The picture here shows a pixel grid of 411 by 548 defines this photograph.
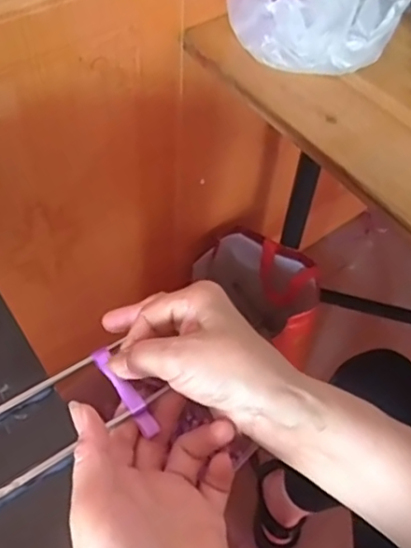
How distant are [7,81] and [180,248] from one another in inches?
19.09

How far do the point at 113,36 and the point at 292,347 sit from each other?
0.606 m

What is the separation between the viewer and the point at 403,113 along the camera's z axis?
2.038 feet

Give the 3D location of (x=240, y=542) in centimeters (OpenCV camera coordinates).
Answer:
(6.2, 47.4, 106.8)

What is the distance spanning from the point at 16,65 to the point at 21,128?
79 millimetres

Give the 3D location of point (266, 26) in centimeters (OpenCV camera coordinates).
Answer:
(7.0, -28.1, 64.4)

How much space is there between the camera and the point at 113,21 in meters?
0.620

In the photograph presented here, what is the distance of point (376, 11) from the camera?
620mm

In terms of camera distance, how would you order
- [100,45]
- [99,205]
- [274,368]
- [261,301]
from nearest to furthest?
[274,368]
[100,45]
[99,205]
[261,301]

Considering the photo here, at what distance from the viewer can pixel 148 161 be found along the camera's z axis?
0.824m

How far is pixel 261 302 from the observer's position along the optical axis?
1.244 metres

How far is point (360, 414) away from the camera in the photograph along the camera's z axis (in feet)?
1.125

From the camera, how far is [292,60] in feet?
2.076

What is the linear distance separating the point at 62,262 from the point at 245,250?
423 mm

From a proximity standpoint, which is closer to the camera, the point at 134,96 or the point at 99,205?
the point at 134,96

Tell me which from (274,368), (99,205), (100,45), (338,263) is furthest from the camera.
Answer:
(338,263)

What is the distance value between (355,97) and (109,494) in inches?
19.53

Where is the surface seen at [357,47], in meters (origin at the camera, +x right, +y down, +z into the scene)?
(0.164, -0.245, 0.614)

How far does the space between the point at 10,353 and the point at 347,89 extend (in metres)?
0.451

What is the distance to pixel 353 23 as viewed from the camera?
0.620 m

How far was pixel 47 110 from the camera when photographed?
0.649 meters

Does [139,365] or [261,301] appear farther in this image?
[261,301]

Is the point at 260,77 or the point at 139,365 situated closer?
the point at 139,365
